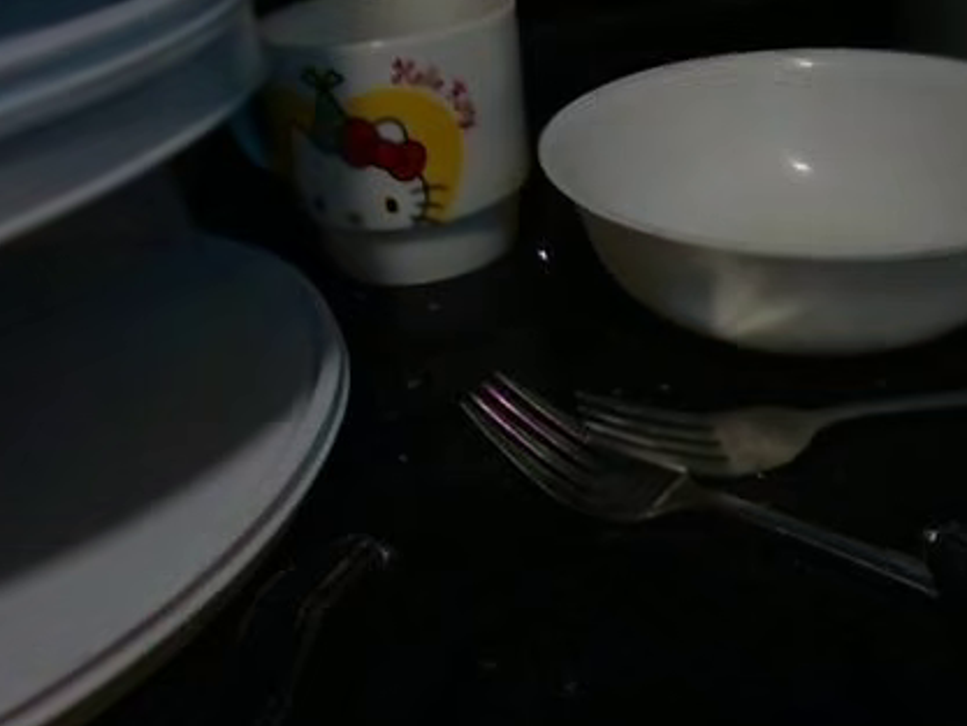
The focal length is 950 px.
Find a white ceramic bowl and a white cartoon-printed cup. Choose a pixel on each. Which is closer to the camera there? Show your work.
White ceramic bowl: at (824, 200), depth: about 31.0 cm
White cartoon-printed cup: at (390, 96), depth: about 26.8 cm
Compare the depths: 26.8 < 31.0
Answer: white cartoon-printed cup
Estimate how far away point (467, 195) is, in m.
0.29
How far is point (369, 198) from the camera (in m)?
0.29
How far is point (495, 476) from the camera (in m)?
0.23
